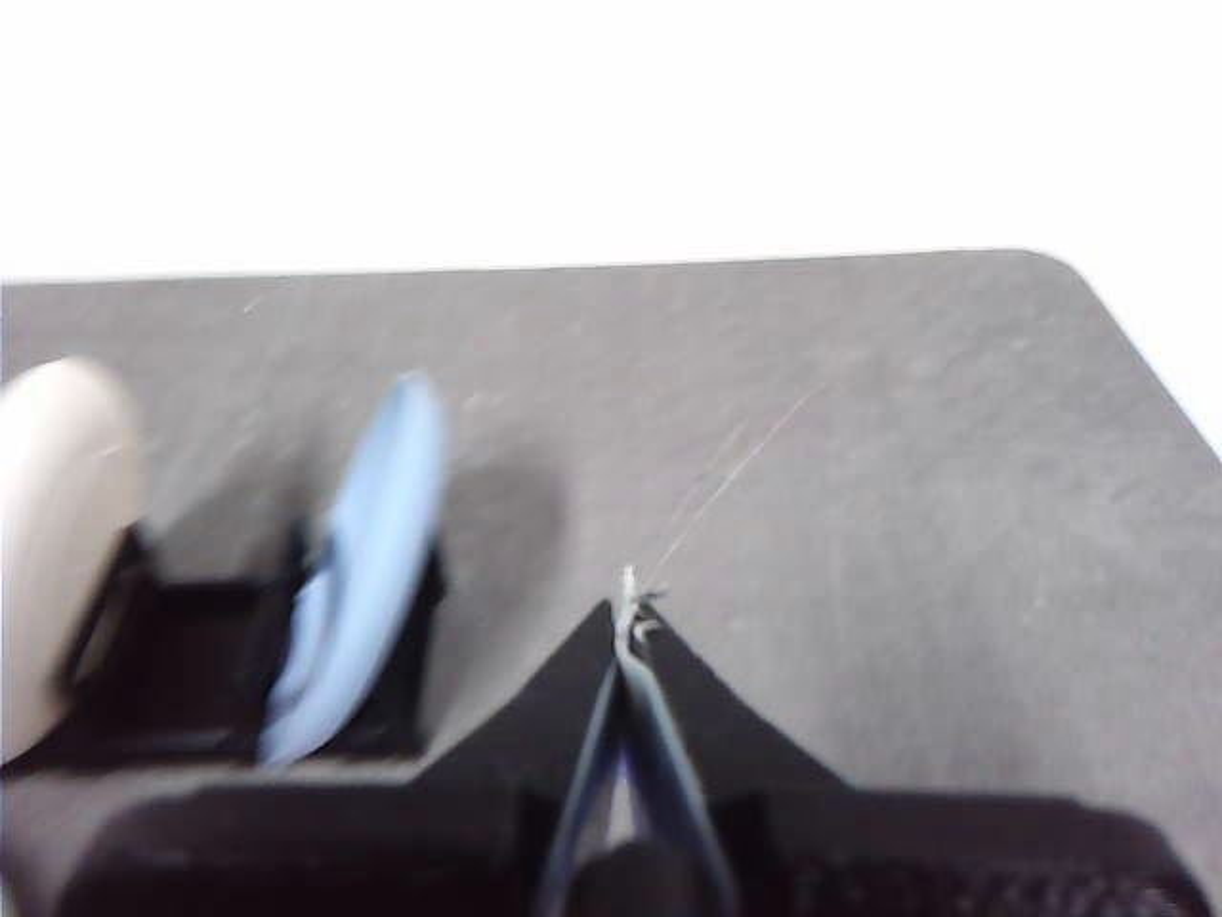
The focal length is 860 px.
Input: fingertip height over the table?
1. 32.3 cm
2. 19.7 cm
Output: 1. 32.3 cm
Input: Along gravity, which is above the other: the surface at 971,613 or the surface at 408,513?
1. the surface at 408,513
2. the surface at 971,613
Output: 1. the surface at 408,513
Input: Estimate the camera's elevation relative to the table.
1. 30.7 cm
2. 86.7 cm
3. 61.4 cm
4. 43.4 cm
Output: 4. 43.4 cm
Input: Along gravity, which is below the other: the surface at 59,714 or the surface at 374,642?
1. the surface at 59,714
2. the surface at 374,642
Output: 1. the surface at 59,714
